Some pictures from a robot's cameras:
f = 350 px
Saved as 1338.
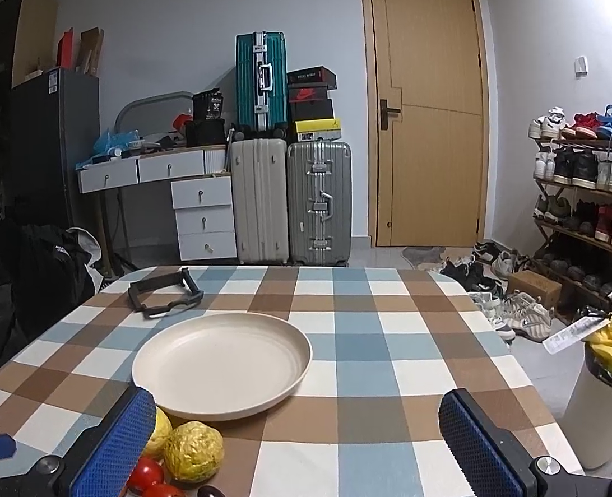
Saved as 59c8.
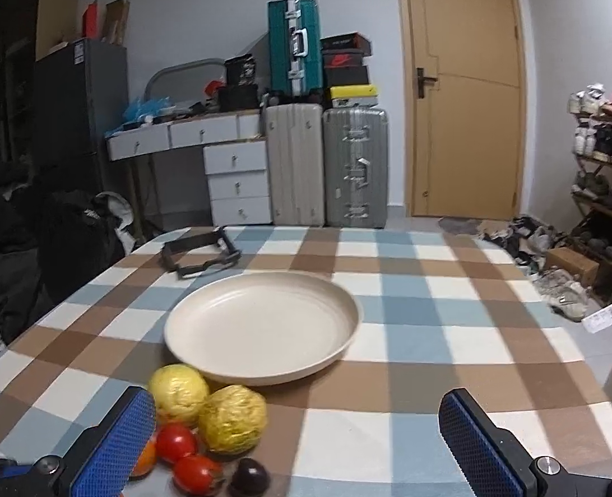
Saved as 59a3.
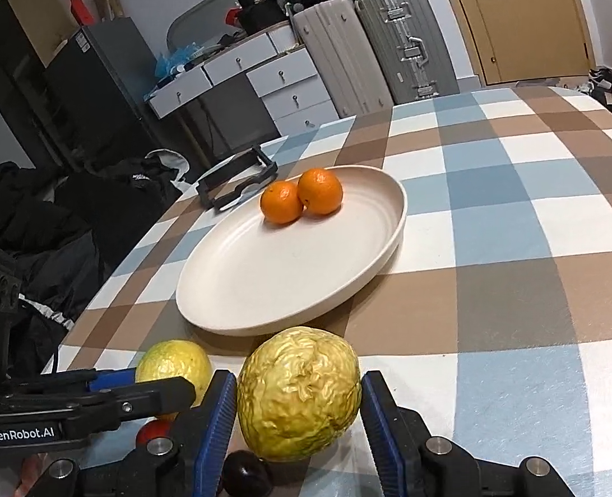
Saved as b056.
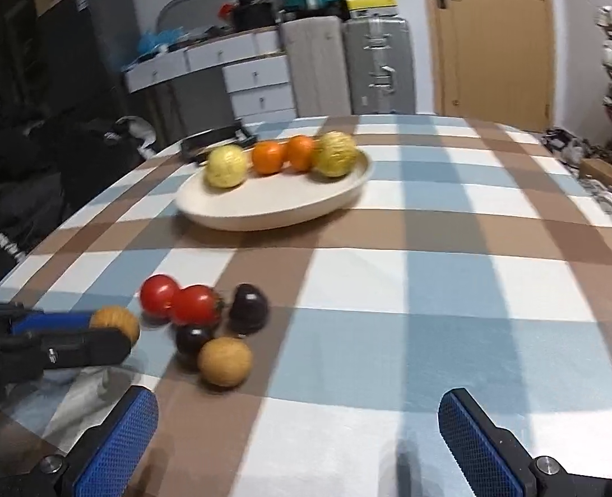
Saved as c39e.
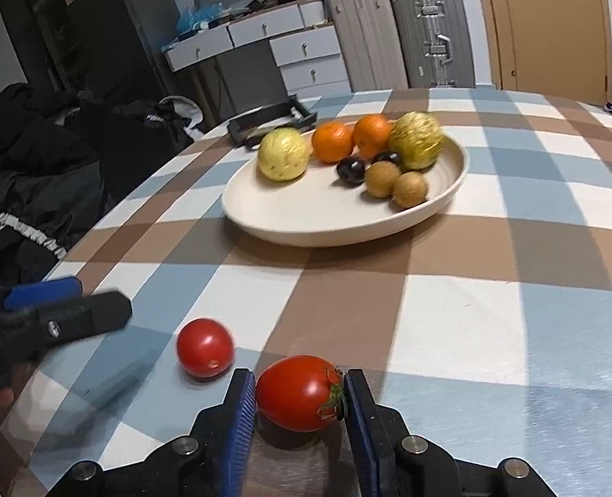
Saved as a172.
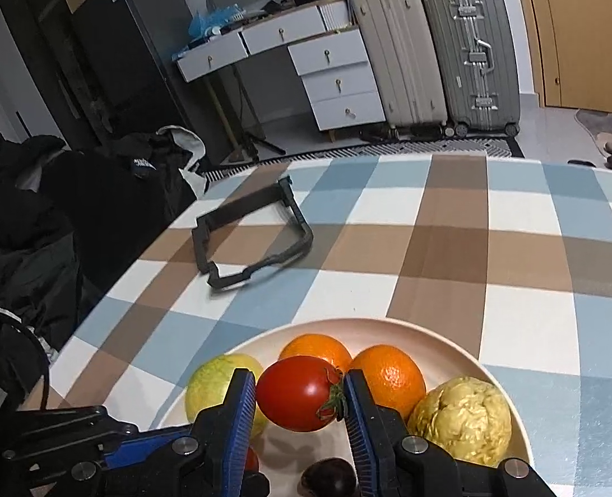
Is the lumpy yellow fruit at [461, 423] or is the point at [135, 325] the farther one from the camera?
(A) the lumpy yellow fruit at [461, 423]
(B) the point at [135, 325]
B
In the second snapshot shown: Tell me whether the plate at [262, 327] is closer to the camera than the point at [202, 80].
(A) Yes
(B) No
A
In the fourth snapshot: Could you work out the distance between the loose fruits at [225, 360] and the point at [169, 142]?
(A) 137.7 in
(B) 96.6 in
B
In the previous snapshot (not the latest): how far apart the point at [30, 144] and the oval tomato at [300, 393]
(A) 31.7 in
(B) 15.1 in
A
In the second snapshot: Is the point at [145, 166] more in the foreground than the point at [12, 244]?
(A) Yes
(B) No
B
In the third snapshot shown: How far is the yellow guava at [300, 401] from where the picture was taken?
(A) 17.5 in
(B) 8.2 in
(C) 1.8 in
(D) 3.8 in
D
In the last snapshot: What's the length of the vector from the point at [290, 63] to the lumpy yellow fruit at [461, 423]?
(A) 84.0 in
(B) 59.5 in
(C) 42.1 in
A
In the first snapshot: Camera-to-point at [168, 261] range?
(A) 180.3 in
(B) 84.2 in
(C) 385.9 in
B
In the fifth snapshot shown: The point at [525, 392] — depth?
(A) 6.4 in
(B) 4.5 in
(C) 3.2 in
B
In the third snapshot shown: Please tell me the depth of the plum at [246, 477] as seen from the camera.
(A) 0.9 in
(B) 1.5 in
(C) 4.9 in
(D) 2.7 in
C
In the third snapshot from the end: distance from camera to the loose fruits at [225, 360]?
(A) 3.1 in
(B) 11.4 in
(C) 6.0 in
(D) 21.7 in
C
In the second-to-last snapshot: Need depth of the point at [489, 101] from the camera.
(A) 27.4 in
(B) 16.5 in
B
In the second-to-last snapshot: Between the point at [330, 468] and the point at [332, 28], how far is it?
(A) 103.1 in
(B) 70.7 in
B
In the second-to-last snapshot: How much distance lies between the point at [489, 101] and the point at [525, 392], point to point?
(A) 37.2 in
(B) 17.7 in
B
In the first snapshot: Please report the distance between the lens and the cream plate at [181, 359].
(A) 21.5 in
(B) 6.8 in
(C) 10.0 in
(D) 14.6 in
D
